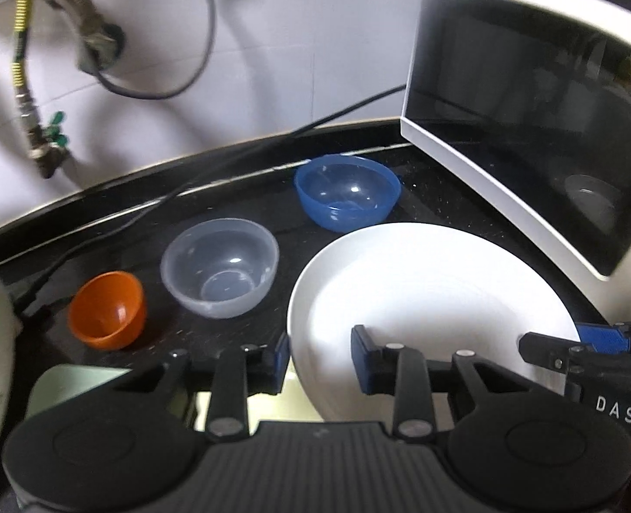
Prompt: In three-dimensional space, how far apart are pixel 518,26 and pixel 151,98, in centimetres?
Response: 33.5 cm.

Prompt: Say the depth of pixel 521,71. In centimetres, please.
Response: 22.0 cm.

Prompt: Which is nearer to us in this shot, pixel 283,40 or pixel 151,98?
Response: Pixel 151,98.

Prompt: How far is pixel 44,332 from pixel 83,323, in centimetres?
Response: 7.2 cm.

